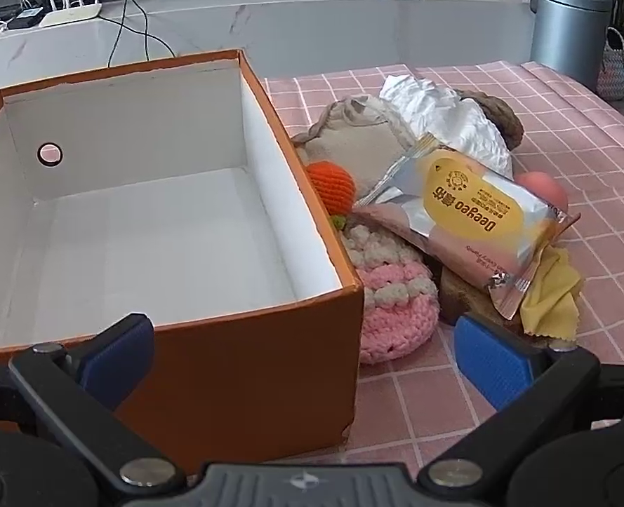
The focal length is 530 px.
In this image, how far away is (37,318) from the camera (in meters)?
0.334

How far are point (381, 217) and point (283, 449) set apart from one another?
16.4cm

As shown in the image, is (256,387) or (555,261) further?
(555,261)

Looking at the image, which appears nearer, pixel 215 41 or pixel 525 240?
pixel 525 240

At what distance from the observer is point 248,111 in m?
0.405

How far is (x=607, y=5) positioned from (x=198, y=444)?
164.5cm

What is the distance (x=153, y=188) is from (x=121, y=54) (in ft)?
3.902

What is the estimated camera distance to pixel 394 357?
0.301m

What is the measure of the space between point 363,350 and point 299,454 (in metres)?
0.072

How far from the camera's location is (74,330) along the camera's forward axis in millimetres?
327

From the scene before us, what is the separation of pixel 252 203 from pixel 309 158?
0.062 metres

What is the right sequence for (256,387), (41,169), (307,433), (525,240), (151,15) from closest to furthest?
1. (256,387)
2. (307,433)
3. (525,240)
4. (41,169)
5. (151,15)

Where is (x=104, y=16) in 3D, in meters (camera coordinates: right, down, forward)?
(-0.626, -0.701, 1.371)

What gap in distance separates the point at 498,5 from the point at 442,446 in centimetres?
160.0

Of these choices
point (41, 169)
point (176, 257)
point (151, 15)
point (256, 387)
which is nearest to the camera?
point (256, 387)

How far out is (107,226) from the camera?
41.3 centimetres

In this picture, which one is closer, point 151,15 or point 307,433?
point 307,433

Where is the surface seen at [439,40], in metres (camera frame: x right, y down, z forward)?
(0.413, -0.672, 1.539)

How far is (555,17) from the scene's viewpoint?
4.435 feet

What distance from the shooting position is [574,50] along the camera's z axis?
137.8cm

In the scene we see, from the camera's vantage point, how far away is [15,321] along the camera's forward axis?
1.082 feet

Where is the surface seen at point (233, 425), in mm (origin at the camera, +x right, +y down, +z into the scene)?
(-35, 79, 229)

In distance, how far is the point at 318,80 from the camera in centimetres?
65.2
